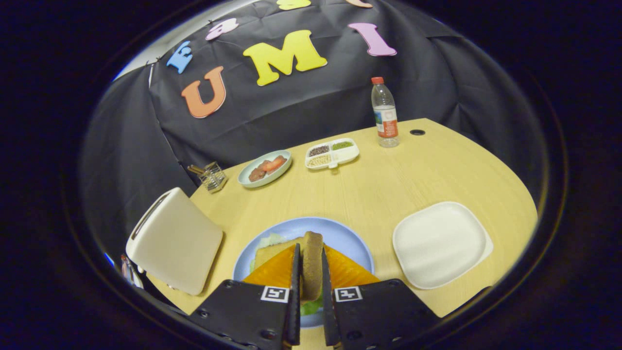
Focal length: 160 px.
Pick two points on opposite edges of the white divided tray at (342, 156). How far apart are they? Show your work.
Real size ≈ 16.3 cm
Edge pixels: (305, 161), (357, 147)
Apparent size = √((357 - 305)² + (161 - 147)²) = 54 px
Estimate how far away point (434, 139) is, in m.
0.393
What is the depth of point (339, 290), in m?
0.063
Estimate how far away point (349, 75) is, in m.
0.560
